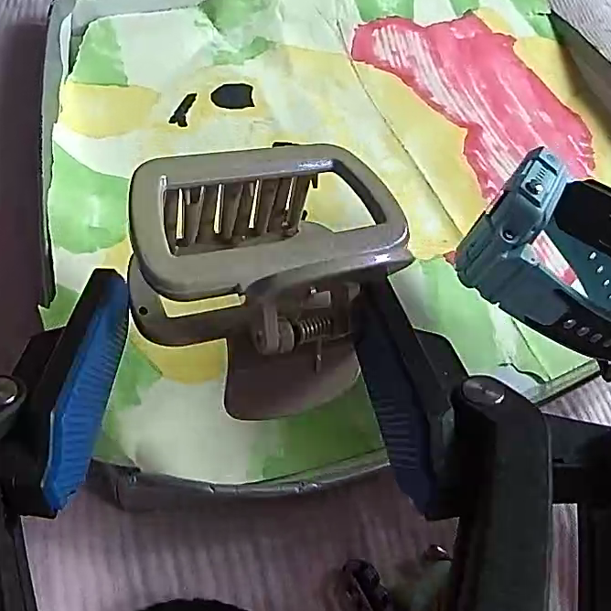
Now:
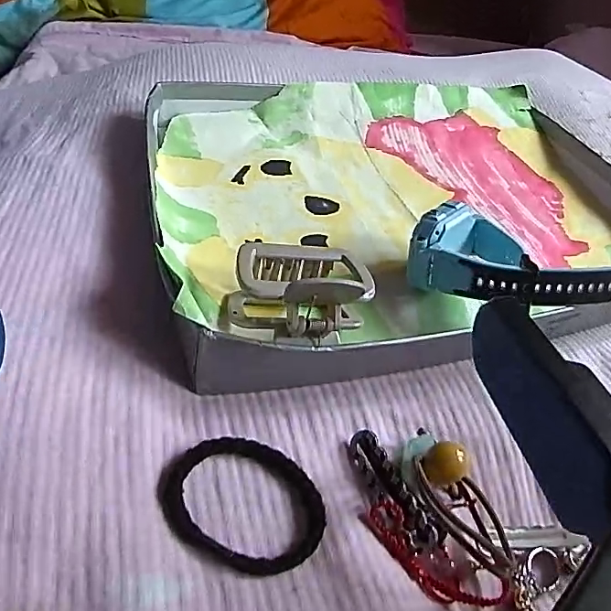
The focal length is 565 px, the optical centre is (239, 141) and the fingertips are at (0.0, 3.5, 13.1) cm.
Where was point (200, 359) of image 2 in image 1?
[125, 493]
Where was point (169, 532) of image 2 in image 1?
out of view
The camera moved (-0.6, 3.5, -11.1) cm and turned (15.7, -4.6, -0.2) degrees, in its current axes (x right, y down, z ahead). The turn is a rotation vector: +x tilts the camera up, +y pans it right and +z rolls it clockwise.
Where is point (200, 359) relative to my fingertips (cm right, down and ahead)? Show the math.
Same point in image 1: (125, 493)
Lens distortion: too large to triangulate
Depth by eye ≈ 20.4 cm
Right of the camera ≈ -1.5 cm
Down from the camera ≈ 8.3 cm
From the fingertips = (right, down, depth) - fingertips = (-1.5, 8.3, 20.4) - (0.0, 3.5, 13.1) = (-1.5, 4.8, 7.3) cm
Is that point where the fingertips would close? no
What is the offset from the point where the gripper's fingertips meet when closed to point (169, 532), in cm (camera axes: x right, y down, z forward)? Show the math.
Same point in image 1: out of view, so can't triangulate
Depth by eye ≈ 14.6 cm
Right of the camera ≈ -2.2 cm
Down from the camera ≈ 12.3 cm
From the fingertips = (right, down, depth) - fingertips = (-2.2, 12.3, 14.6) - (0.0, 3.5, 13.1) = (-2.2, 8.8, 1.5) cm
Is that point where the fingertips would close? no
